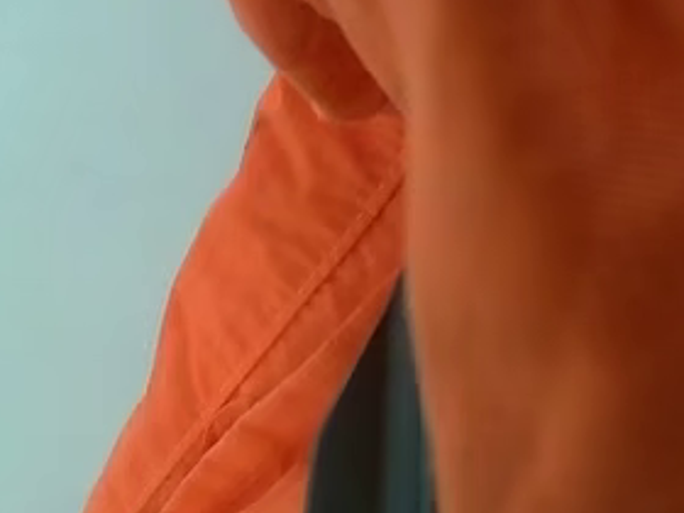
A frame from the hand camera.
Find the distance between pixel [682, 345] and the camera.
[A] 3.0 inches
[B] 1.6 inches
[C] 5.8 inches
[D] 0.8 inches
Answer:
A
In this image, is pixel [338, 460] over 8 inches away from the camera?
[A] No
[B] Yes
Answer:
A
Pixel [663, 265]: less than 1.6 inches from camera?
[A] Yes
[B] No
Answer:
B
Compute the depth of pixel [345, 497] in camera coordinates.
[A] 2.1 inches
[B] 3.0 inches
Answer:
B
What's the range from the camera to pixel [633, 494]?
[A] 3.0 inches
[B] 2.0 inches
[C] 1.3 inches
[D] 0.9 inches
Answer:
A
